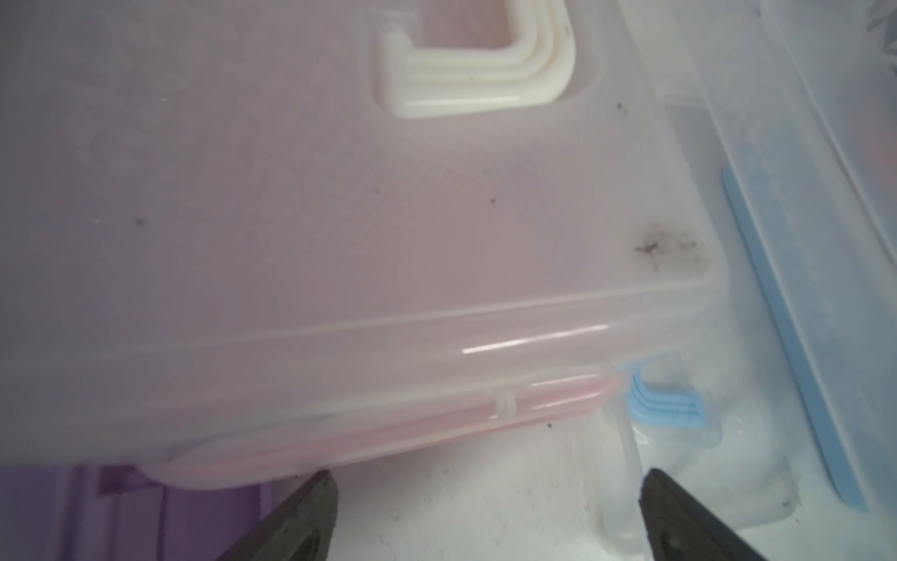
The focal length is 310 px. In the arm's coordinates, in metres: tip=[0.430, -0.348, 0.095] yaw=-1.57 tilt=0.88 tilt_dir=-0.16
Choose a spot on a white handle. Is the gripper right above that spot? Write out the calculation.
White handle: at (434, 82)
Spot straight below the gripper: (440, 456)
Gap right in the image ≈ -0.017 m
Gap up in the image ≈ 0.077 m
Image right, in the arm's axes = (cos(yaw), sin(yaw)) = (cos(-1.57), sin(-1.57)) = (0.001, -1.000)
Image up, in the arm's axes = (-sin(yaw), cos(yaw)) = (1.000, 0.001)
Move = gap right × image right + gap up × image up = -0.017 × (0.001, -1.000) + 0.077 × (1.000, 0.001) = (0.077, 0.017) m
Goal = tip + move = (0.430, -0.348) + (0.077, 0.017) = (0.507, -0.331) m
Distance to move = √(0.077² + 0.017²) = 0.079 m
Lined up (within 0.02 m)? 0.079 ≥ 0.02, so no
